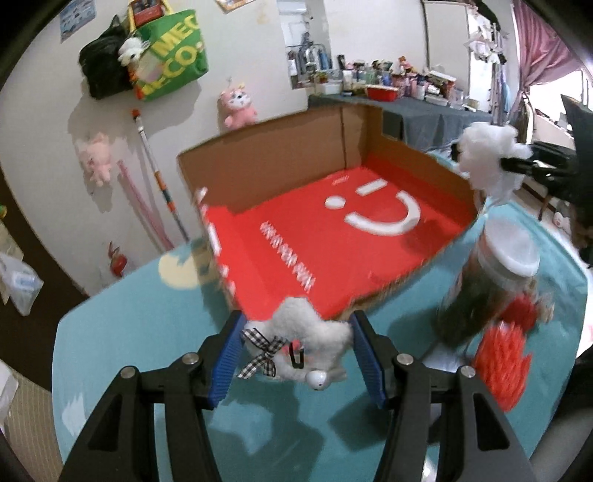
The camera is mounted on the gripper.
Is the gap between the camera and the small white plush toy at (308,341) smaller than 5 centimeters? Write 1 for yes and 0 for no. 0
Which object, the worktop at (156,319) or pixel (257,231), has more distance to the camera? Pixel (257,231).
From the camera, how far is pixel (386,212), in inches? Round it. 13 inches.
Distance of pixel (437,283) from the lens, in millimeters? 238 millimeters.
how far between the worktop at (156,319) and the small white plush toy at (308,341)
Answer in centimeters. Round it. 25 centimeters.
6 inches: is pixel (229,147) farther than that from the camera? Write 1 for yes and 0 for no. 1
